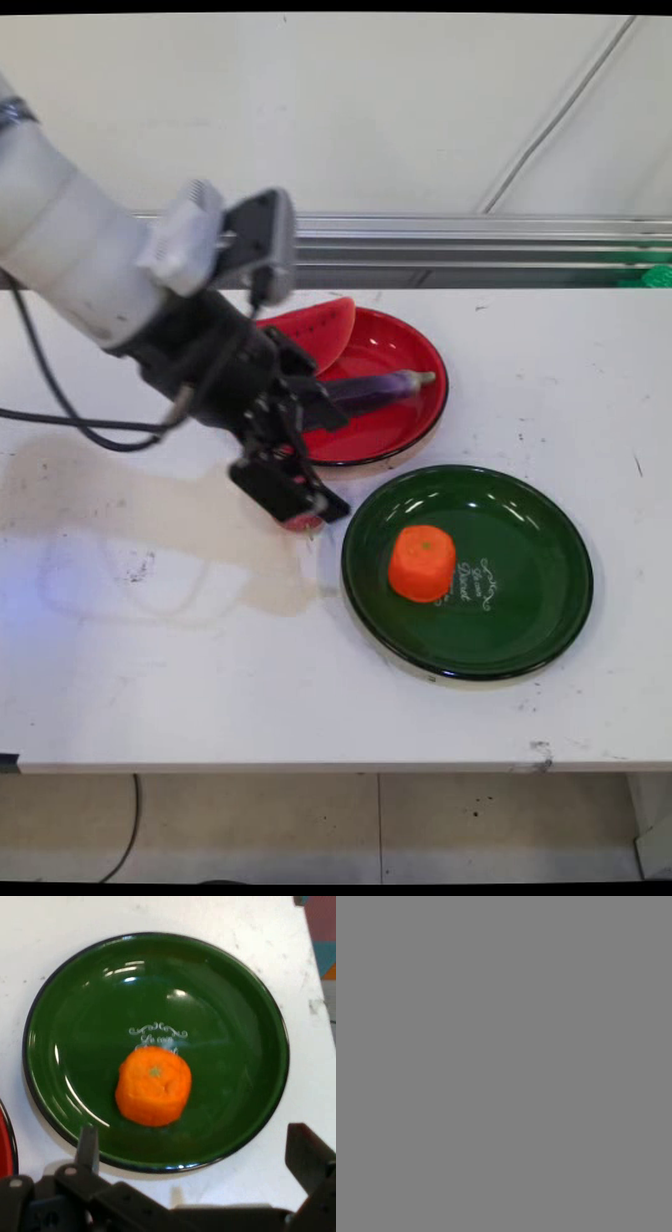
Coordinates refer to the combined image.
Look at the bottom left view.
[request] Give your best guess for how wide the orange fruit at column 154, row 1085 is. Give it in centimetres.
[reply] 5.7 centimetres.
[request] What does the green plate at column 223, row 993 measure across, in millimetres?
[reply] 223 millimetres.
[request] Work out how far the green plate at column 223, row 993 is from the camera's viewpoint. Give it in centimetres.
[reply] 40.1 centimetres.
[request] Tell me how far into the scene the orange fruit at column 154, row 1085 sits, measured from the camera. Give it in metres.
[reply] 0.326 metres.
